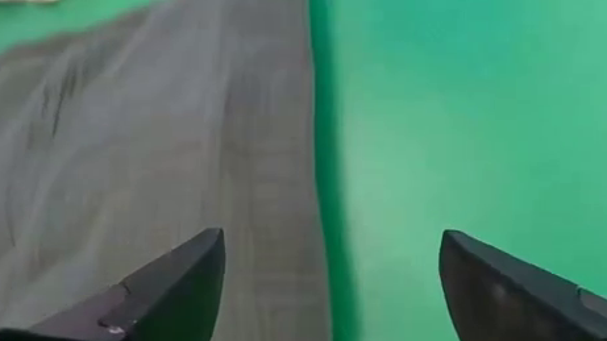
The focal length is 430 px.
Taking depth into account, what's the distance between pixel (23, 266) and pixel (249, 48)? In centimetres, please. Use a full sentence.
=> Pixel (23, 266) and pixel (249, 48) sit about 19.7 centimetres from each other.
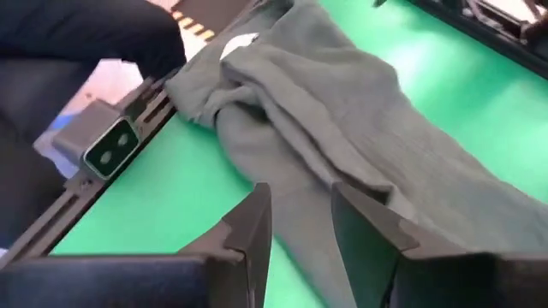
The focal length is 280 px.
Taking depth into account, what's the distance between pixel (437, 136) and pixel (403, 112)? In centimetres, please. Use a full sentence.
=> Pixel (437, 136) and pixel (403, 112) sit about 4.4 centimetres from each other.
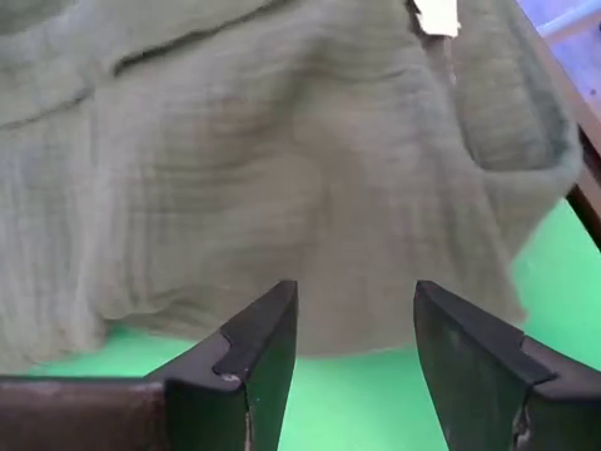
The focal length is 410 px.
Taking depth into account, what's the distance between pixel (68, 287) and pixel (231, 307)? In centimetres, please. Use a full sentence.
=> Pixel (68, 287) and pixel (231, 307) sit about 6.9 centimetres from each other.
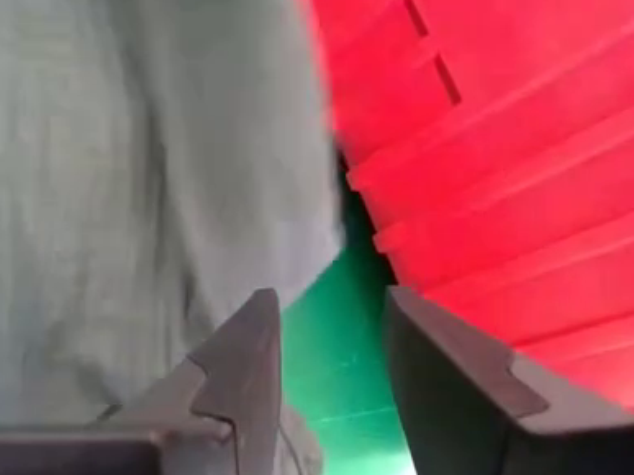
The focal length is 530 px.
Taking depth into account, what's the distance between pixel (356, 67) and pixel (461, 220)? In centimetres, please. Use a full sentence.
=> Pixel (356, 67) and pixel (461, 220) sit about 8.6 centimetres from each other.
